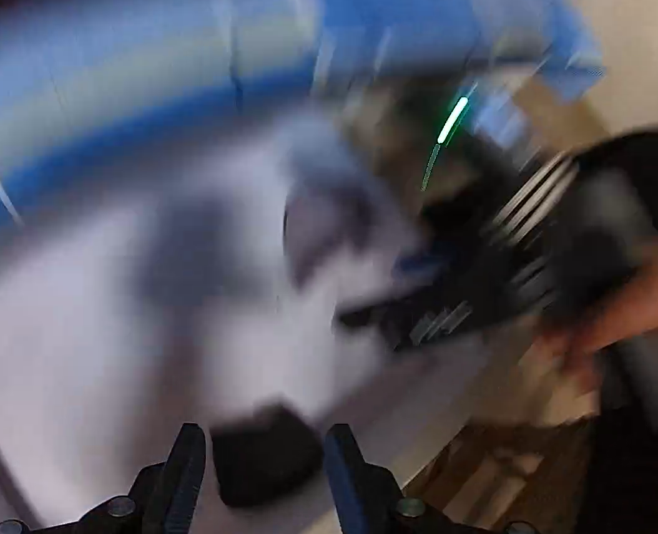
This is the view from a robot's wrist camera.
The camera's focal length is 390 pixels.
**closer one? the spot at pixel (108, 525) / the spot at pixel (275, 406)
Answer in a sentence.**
The spot at pixel (108, 525) sits closer.

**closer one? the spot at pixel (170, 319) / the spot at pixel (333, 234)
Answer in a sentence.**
The spot at pixel (170, 319) sits closer.

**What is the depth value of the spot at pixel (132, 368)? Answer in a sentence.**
It's about 10.6 inches away.

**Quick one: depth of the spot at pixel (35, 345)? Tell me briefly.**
Around 9.5 inches.

